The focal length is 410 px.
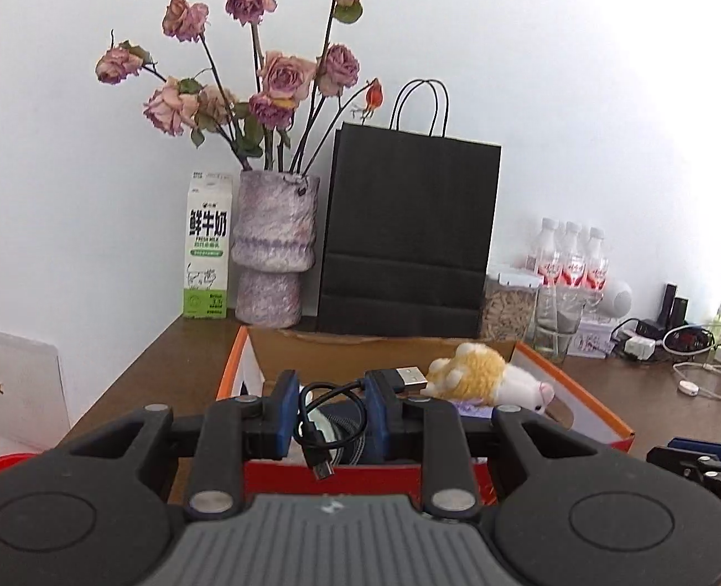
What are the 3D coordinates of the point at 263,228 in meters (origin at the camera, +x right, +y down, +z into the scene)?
(-0.141, -0.094, 0.587)

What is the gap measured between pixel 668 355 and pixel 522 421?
34.01 inches

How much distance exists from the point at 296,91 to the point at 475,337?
1.541 ft

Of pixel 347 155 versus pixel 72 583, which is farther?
pixel 347 155

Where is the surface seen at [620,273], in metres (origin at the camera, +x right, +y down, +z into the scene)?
(0.578, -0.038, 0.788)

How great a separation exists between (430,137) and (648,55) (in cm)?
65.6

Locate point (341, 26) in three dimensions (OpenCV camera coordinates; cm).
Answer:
(-2.8, -47.5, 62.8)

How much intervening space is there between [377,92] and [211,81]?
1.114ft

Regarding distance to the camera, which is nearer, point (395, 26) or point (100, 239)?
point (395, 26)

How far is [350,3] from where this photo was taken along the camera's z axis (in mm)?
406

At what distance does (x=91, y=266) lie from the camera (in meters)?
0.696

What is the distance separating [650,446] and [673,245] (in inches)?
25.63

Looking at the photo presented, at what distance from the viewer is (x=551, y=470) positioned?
66mm

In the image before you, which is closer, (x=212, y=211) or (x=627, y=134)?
(x=212, y=211)

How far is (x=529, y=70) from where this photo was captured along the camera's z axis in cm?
67.0

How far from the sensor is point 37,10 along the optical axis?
0.533 metres

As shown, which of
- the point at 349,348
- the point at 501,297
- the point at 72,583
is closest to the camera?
the point at 72,583

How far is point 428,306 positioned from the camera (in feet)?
2.117

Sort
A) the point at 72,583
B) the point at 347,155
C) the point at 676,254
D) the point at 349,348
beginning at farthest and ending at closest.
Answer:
the point at 676,254 > the point at 347,155 > the point at 349,348 > the point at 72,583

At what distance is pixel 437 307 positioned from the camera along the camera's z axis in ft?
2.119

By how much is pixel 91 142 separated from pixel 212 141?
0.854 ft

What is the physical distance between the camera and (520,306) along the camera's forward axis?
0.664m

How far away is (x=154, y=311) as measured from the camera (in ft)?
2.392
